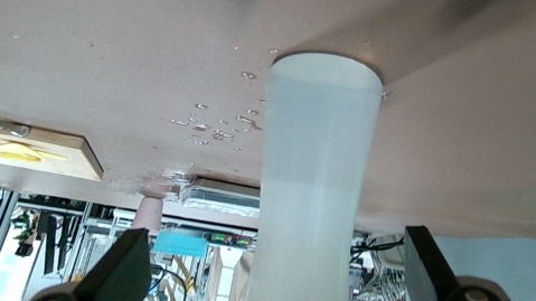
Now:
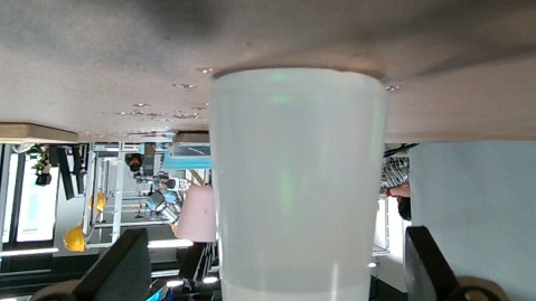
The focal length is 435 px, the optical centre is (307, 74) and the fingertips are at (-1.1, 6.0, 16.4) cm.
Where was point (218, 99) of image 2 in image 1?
[274, 85]
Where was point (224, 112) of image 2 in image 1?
[276, 100]
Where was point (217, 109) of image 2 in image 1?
[272, 96]
